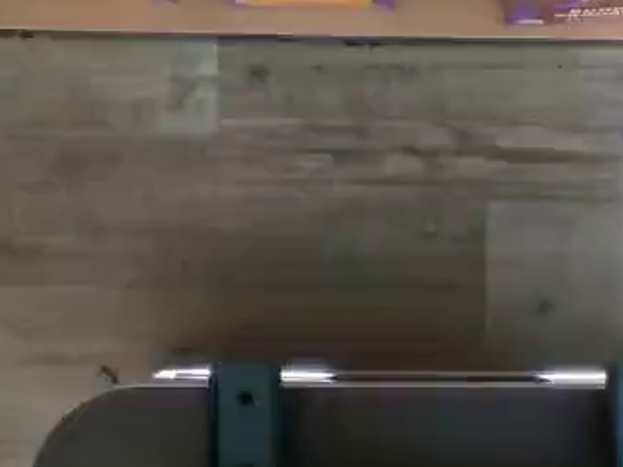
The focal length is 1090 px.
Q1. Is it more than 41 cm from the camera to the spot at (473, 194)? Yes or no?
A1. Yes.

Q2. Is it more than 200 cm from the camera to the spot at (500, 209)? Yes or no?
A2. No.

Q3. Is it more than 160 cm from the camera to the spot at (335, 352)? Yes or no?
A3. No.

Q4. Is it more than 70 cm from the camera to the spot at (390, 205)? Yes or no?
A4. Yes.

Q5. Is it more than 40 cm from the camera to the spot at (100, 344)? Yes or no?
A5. Yes.

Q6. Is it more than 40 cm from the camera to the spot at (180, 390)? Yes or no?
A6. Yes.

